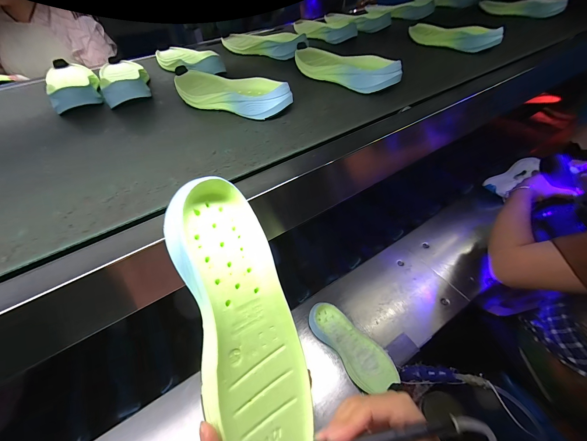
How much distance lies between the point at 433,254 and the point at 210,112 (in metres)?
0.701

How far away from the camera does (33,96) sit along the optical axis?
649mm

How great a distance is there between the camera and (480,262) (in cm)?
72.1

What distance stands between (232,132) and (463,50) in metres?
0.645

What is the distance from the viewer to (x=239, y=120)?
1.581 ft

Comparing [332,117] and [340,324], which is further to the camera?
[340,324]

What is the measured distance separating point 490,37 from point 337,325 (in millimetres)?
783

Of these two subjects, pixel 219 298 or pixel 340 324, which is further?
pixel 340 324

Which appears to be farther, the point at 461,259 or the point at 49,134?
the point at 461,259

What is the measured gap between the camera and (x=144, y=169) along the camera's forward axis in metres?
0.391

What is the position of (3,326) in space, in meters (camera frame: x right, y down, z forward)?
(-0.560, 0.205, 0.494)

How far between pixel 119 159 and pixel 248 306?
0.340 m

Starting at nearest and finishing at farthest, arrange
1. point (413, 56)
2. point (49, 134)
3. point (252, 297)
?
point (252, 297), point (49, 134), point (413, 56)

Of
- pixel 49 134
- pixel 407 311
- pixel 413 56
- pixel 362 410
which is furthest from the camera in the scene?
pixel 413 56

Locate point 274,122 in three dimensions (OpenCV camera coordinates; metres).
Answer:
(-0.035, -0.178, 0.468)

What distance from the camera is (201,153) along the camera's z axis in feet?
1.355

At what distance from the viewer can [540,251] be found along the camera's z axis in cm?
46.6

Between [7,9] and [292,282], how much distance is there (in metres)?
1.338

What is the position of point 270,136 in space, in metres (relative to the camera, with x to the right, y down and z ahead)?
(-0.040, -0.141, 0.433)

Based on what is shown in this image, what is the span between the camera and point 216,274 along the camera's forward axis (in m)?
0.250

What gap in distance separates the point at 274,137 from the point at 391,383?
514 millimetres

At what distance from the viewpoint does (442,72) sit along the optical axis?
609 millimetres

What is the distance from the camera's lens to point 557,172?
2.105 ft
